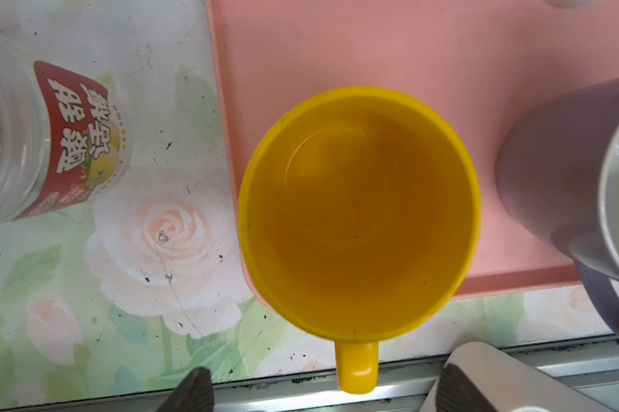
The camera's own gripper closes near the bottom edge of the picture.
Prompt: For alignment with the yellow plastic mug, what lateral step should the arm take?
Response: Right by 2.2 cm

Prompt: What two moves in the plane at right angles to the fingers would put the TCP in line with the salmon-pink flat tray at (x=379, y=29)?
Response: Right by 3.3 cm / up by 7.7 cm

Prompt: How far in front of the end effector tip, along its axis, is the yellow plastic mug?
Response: 12.1 cm

